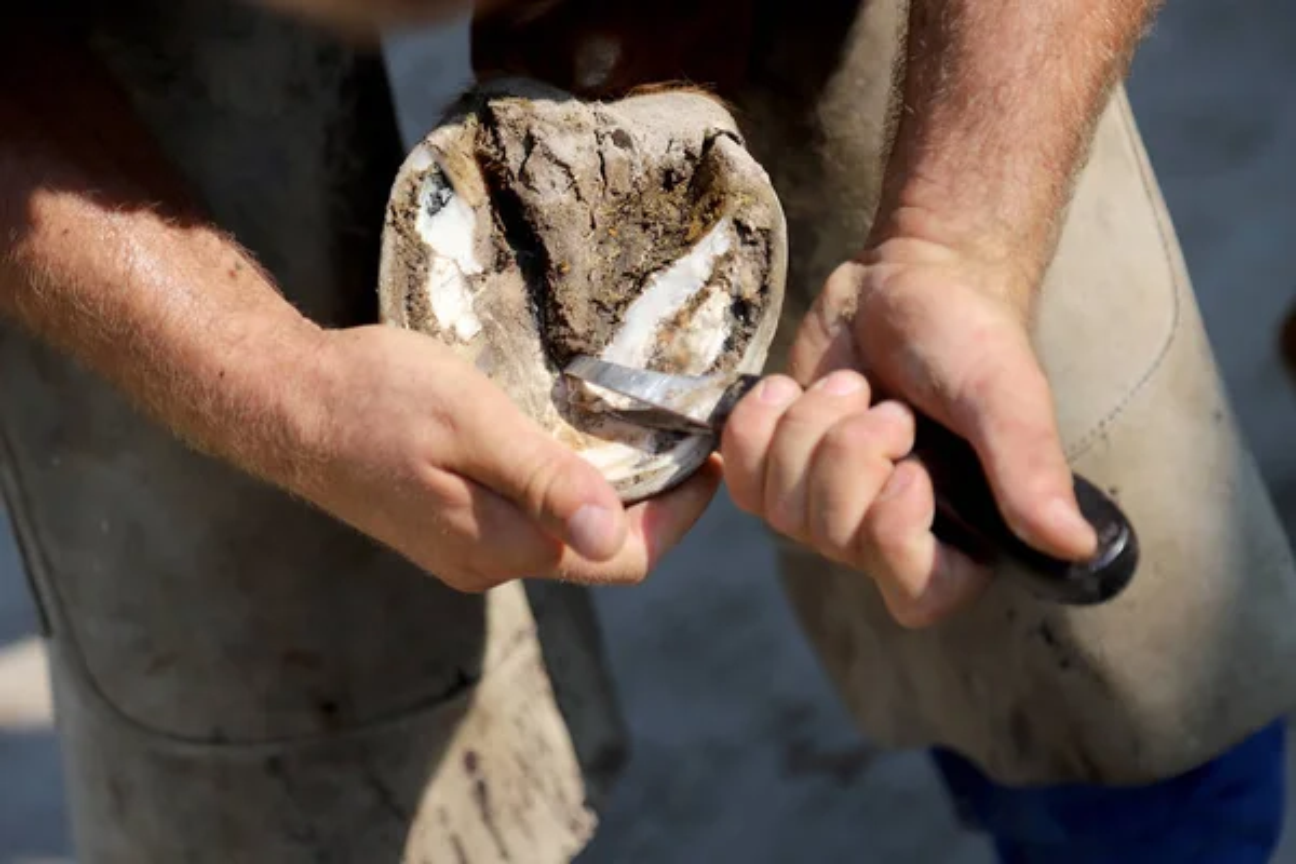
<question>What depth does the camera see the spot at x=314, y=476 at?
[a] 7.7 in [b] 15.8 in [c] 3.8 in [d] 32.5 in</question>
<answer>d</answer>
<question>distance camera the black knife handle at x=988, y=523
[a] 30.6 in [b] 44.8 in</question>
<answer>a</answer>
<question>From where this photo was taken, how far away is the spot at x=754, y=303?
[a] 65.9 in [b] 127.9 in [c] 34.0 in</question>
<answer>c</answer>
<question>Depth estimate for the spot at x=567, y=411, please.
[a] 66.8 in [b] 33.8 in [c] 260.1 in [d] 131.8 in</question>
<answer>b</answer>
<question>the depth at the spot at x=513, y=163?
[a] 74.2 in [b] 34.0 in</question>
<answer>b</answer>
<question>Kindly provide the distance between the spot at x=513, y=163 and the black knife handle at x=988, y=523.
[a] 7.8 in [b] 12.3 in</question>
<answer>a</answer>
